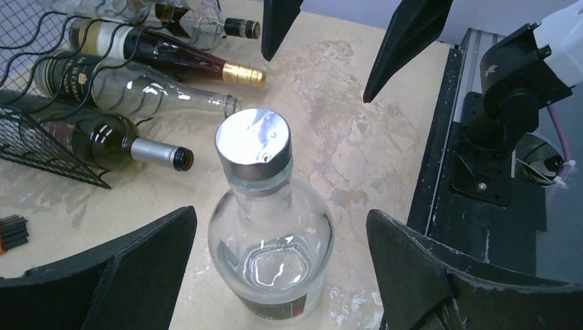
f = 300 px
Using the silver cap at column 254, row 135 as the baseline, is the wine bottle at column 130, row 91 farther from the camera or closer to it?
farther
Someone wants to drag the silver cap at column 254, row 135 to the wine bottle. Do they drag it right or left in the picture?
left
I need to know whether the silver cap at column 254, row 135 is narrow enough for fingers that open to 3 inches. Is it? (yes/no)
yes
